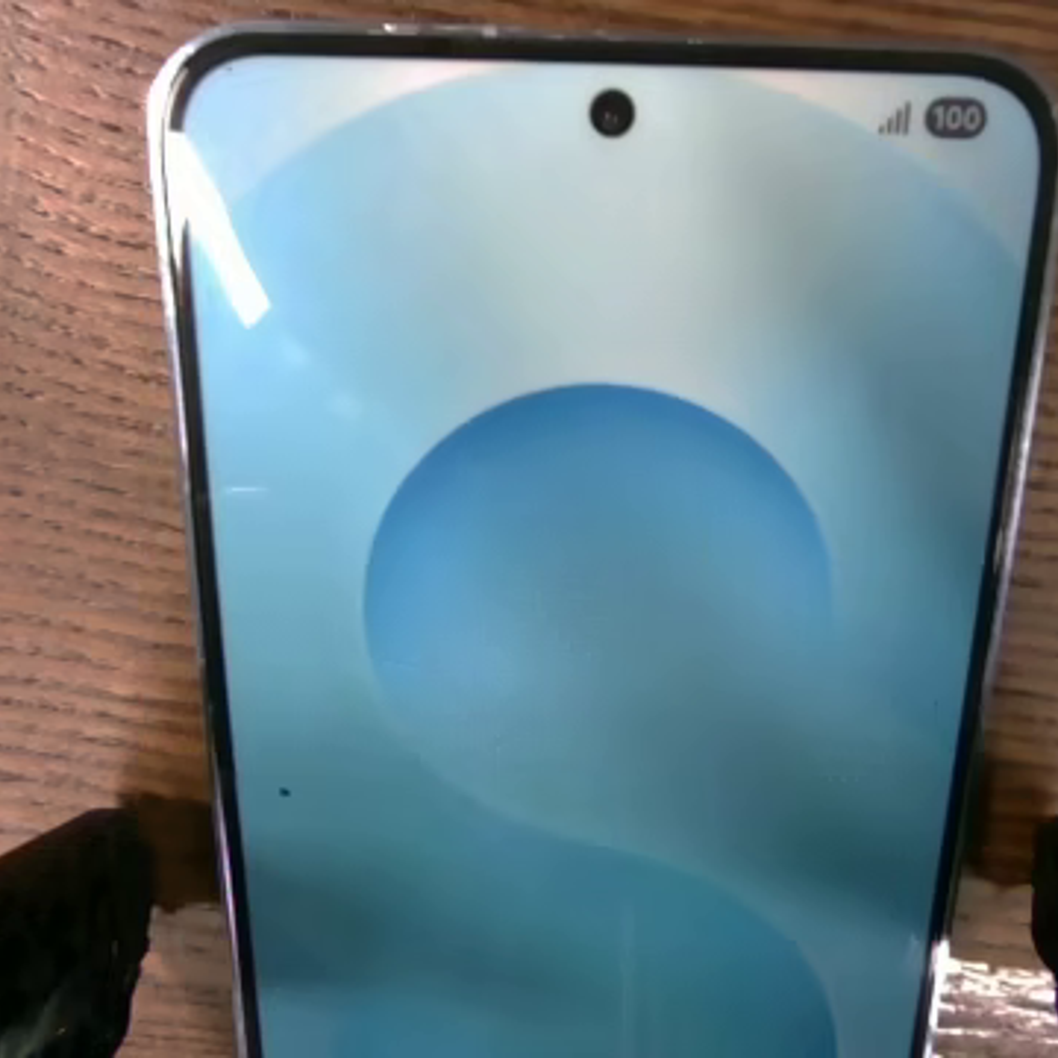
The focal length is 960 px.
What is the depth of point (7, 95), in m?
0.080
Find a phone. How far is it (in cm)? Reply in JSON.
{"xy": [603, 289], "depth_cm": 7.9}
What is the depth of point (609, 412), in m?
0.081
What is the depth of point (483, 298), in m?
0.079
